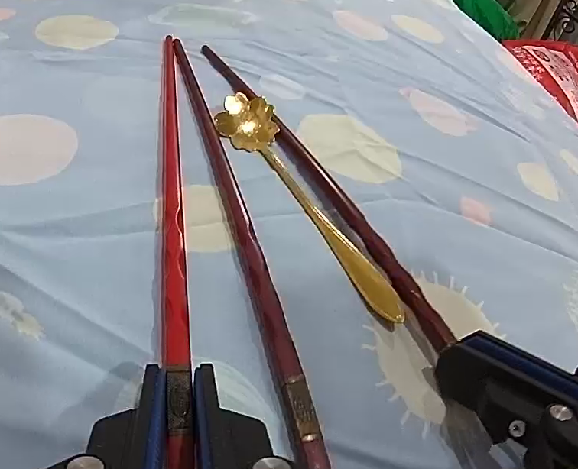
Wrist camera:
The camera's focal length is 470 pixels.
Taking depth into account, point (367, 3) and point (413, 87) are 6 inches apart.
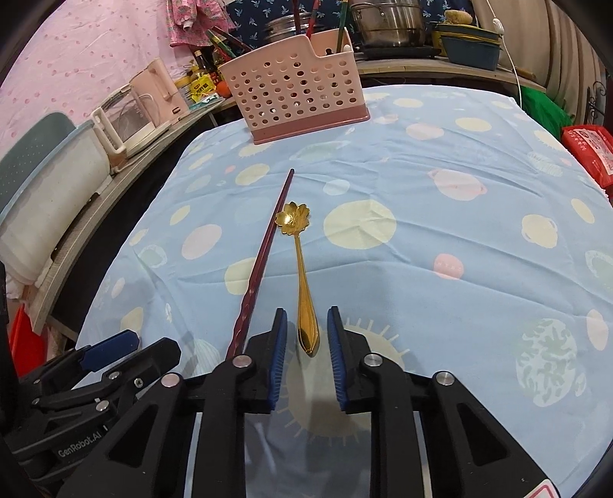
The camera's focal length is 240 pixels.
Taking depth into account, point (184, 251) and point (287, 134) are 9 inches apart.
